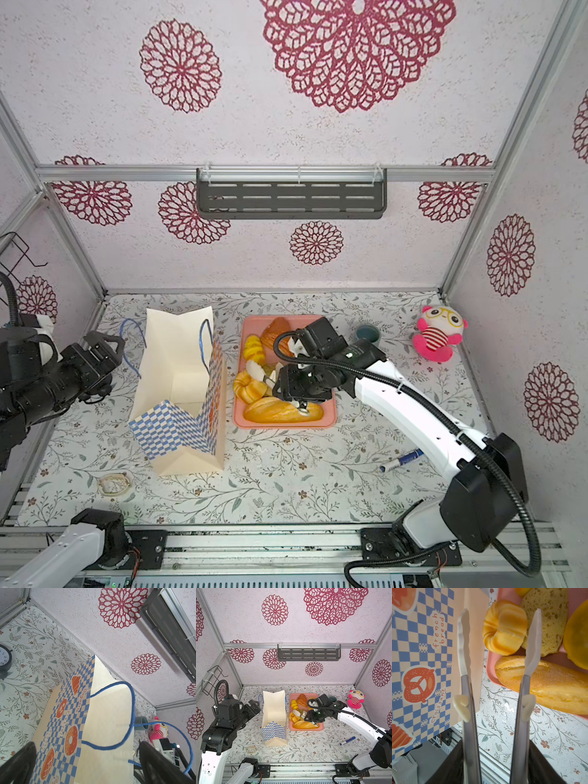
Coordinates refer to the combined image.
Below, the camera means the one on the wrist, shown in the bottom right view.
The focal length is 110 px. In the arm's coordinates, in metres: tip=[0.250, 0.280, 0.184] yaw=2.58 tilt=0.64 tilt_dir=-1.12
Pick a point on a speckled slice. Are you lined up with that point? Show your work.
Speckled slice: pixel (549, 613)
Spot straight below the gripper: (494, 746)
Error right in the image ≈ 0.018 m
Error up in the image ≈ 0.145 m
Image right, in the arm's axes = (cos(yaw), sin(yaw)) = (cos(2.58), sin(2.58)) = (-0.846, 0.533)
Image up, in the arm's axes = (-sin(yaw), cos(yaw)) = (-0.533, -0.846)
Move = error right × image right + error up × image up = 0.018 × (-0.846, 0.533) + 0.145 × (-0.533, -0.846) = (-0.093, -0.113) m
Target = tip + move = (0.250, 0.280) + (-0.093, -0.113) = (0.157, 0.167) m
Length of the move = √((-0.093)² + (-0.113)²) = 0.146 m
Lined up (within 0.02 m)? 0.146 ≥ 0.02, so no
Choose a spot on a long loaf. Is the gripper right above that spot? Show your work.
Long loaf: pixel (552, 687)
Spot straight below the gripper: (494, 746)
Error right in the image ≈ 0.033 m
Error up in the image ≈ 0.032 m
Image right, in the arm's axes = (cos(yaw), sin(yaw)) = (cos(2.58), sin(2.58)) = (-0.846, 0.533)
Image up, in the arm's axes = (-sin(yaw), cos(yaw)) = (-0.533, -0.846)
Move = error right × image right + error up × image up = 0.033 × (-0.846, 0.533) + 0.032 × (-0.533, -0.846) = (-0.045, -0.009) m
Target = tip + move = (0.250, 0.280) + (-0.045, -0.009) = (0.205, 0.271) m
Length of the move = √((-0.045)² + (-0.009)²) = 0.046 m
Lined up (within 0.02 m)? 0.046 ≥ 0.02, so no
